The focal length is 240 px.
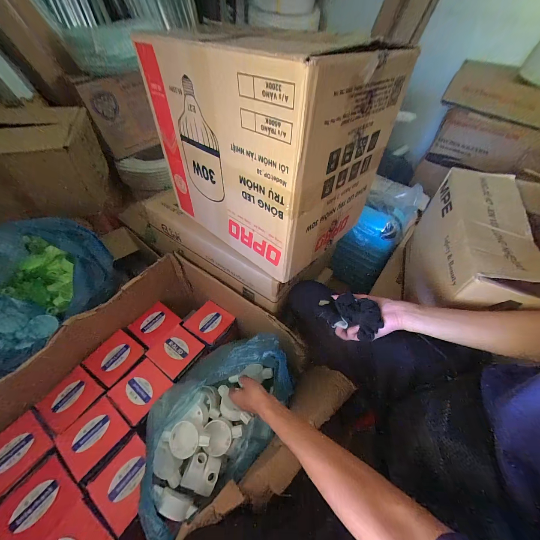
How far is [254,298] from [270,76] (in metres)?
0.45

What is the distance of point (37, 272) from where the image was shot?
0.70 meters

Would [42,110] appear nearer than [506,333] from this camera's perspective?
No

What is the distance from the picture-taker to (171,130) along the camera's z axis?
51.1cm

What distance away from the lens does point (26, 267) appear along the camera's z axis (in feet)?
2.36

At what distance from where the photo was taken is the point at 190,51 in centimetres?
35.9

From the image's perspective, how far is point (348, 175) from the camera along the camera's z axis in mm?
469

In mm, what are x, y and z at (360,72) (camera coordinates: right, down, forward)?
(120, -264, 319)

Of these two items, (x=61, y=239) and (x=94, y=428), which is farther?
(x=61, y=239)

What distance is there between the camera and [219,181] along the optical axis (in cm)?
48.9

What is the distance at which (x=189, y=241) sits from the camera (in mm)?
678

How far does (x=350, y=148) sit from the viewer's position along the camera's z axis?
41.8 cm

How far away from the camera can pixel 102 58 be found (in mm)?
1281

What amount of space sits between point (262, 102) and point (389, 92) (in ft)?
0.82

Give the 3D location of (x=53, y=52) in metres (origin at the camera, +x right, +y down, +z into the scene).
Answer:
(-1.079, -1.083, 1.191)

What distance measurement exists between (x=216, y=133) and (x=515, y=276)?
0.55m

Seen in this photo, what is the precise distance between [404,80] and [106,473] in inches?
38.93

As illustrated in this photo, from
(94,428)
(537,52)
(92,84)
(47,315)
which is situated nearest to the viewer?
(94,428)

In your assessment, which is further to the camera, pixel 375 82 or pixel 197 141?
pixel 197 141

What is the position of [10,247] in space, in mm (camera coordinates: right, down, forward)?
(-791, -70, 728)

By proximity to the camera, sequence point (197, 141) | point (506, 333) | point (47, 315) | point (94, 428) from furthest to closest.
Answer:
point (47, 315), point (94, 428), point (197, 141), point (506, 333)

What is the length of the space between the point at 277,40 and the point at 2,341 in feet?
2.99

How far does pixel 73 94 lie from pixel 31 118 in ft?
0.88
